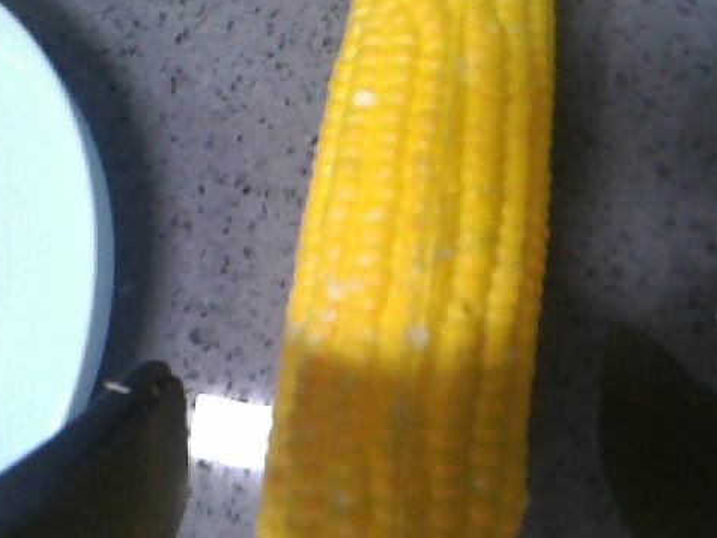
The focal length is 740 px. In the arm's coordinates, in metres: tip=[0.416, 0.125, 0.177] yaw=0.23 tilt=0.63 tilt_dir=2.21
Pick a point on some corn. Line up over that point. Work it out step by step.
Corn: pixel (396, 472)
Spot straight below the gripper: (415, 408)
Gap right in the picture: about -0.003 m
Gap up in the picture: about -0.010 m
Picture right, in the arm's axes = (cos(yaw), sin(yaw)) = (cos(0.23), sin(0.23)) = (0.974, 0.228)
Picture up, in the arm's axes = (-sin(yaw), cos(yaw)) = (-0.228, 0.974)
Move = gap right * picture right + gap up * picture up = -0.003 * (0.974, 0.228) + (-0.010) * (-0.228, 0.974) = (-0.001, -0.010) m
Goal = tip + move = (0.416, 0.125) + (-0.001, -0.010) = (0.415, 0.115) m
Length of the move = sqrt((-0.001)^2 + (-0.010)^2) = 0.010 m
Already lined up (within 0.02 m)? 0.010 < 0.02, so yes
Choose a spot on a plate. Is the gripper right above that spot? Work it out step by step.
Plate: pixel (8, 214)
Spot straight below the gripper: (415, 408)
Gap right in the picture: about -0.125 m
Gap up in the picture: about 0.051 m
Picture right, in the arm's axes = (cos(yaw), sin(yaw)) = (cos(0.23), sin(0.23)) = (0.974, 0.228)
Picture up, in the arm's axes = (-sin(yaw), cos(yaw)) = (-0.228, 0.974)
Move = gap right * picture right + gap up * picture up = -0.125 * (0.974, 0.228) + 0.051 * (-0.228, 0.974) = (-0.133, 0.021) m
Goal = tip + move = (0.416, 0.125) + (-0.133, 0.021) = (0.283, 0.146) m
Length of the move = sqrt((-0.133)^2 + 0.021^2) = 0.135 m
Lined up (within 0.02 m)? 0.135 >= 0.02, so no
